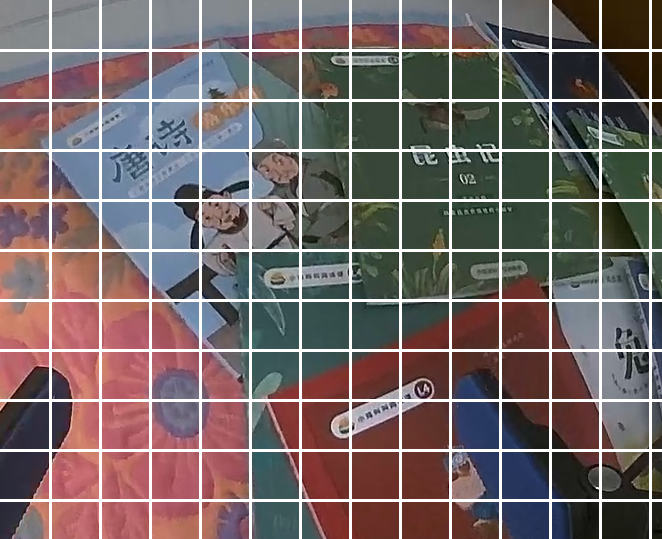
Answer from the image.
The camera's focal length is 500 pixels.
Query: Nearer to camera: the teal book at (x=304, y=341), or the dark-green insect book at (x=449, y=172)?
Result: The teal book is closer to the camera.
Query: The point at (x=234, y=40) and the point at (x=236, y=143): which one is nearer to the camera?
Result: The point at (x=236, y=143) is closer to the camera.
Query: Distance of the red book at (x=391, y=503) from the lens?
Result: 22.0 cm or so.
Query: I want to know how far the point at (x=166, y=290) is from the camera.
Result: Around 25.9 cm.
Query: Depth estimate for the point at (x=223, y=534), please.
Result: Estimated at 20.9 cm.
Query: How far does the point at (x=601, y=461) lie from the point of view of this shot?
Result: Roughly 23.7 cm from the viewpoint.
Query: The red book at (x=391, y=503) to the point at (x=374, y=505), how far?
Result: Close to 0.9 cm.
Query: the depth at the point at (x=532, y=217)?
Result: Somewhere near 30.0 cm.
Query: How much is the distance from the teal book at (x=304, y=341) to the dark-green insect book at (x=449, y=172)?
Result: It's about 14.5 cm.
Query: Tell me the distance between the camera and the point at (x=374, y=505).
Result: About 21.9 cm.
